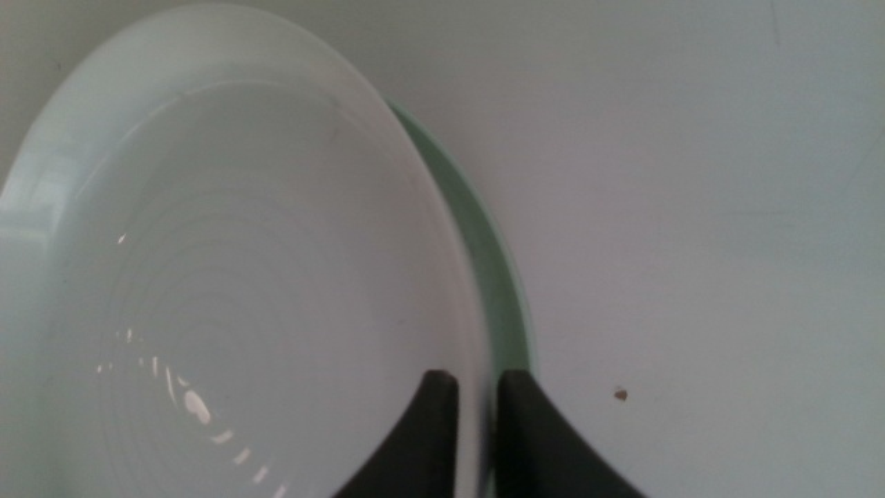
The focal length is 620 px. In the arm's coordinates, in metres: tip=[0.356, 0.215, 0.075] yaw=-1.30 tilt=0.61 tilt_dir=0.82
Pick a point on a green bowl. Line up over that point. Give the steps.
Green bowl: at (487, 263)
Going straight down, the gripper lands at: (536, 394)
Error right in the image ≈ -0.014 m
Error up in the image ≈ 0.036 m
Image right, in the arm's axes = (cos(yaw), sin(yaw)) = (cos(-1.30), sin(-1.30)) = (0.267, -0.964)
Image up, in the arm's axes = (-sin(yaw), cos(yaw)) = (0.964, 0.267)
Move = error right × image right + error up × image up = -0.014 × (0.267, -0.964) + 0.036 × (0.964, 0.267) = (0.031, 0.023) m
New position = tip + move = (0.356, 0.215) + (0.031, 0.023) = (0.387, 0.238) m
Distance to move = √(0.031² + 0.023²) = 0.039 m
Lined up already (within 0.02 m)? 0.039 ≥ 0.02, so no
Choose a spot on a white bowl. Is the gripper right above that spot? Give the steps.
White bowl: at (208, 263)
Going straight down, the gripper lands at: (536, 394)
Error right in the image ≈ -0.098 m
Error up in the image ≈ 0.037 m
Image right, in the arm's axes = (cos(yaw), sin(yaw)) = (cos(-1.30), sin(-1.30)) = (0.267, -0.964)
Image up, in the arm's axes = (-sin(yaw), cos(yaw)) = (0.964, 0.267)
Move = error right × image right + error up × image up = -0.098 × (0.267, -0.964) + 0.037 × (0.964, 0.267) = (0.010, 0.104) m
New position = tip + move = (0.356, 0.215) + (0.010, 0.104) = (0.366, 0.319) m
Distance to move = √(0.010² + 0.104²) = 0.104 m
Lined up (within 0.02 m)? 0.104 ≥ 0.02, so no
